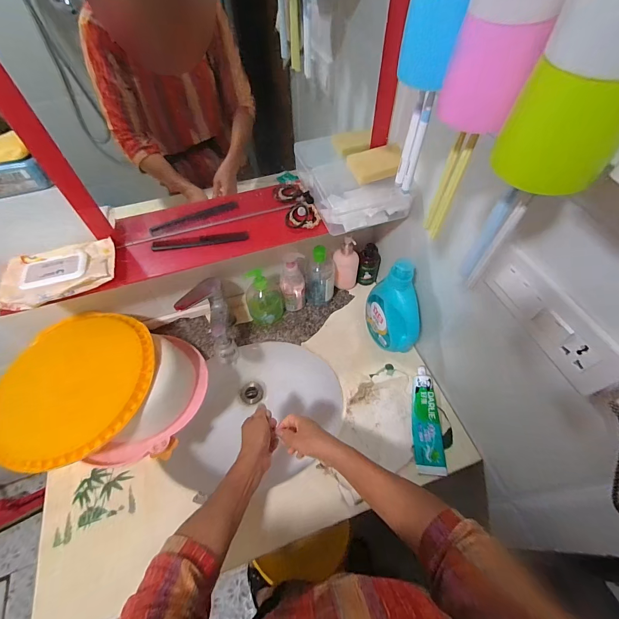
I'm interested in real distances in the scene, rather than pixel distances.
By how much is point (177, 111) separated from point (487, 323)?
40.05 inches

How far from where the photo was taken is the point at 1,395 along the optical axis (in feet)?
1.954

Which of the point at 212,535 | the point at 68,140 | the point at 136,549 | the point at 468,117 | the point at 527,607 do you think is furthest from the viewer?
the point at 68,140

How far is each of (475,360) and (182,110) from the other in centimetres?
104.5

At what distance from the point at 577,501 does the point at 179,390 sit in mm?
682

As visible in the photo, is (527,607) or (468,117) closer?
(468,117)

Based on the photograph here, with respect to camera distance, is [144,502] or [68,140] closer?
[144,502]

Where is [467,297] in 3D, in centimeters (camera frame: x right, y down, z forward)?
(26.4, -2.1, 53.1)

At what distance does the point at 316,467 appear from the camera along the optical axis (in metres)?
0.610

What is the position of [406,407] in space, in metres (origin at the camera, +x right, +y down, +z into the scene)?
(0.203, 0.205, 0.666)

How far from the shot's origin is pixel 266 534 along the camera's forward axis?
1.778 feet

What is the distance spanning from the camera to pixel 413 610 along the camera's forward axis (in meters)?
0.269

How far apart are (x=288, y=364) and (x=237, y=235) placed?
0.385 m

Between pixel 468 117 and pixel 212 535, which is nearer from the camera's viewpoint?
pixel 468 117

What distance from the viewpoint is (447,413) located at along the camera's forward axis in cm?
66.2

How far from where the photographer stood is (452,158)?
1.079 ft

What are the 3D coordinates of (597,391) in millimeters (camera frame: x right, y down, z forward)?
(318, 91, 351)

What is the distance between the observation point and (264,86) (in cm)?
153.4

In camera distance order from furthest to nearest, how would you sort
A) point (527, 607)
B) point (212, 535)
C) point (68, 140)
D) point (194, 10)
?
1. point (68, 140)
2. point (194, 10)
3. point (212, 535)
4. point (527, 607)

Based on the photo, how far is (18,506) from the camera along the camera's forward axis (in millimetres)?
1161

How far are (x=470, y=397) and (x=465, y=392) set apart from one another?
0.047 ft

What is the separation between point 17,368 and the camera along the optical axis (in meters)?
0.620

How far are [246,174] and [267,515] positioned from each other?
3.871 feet
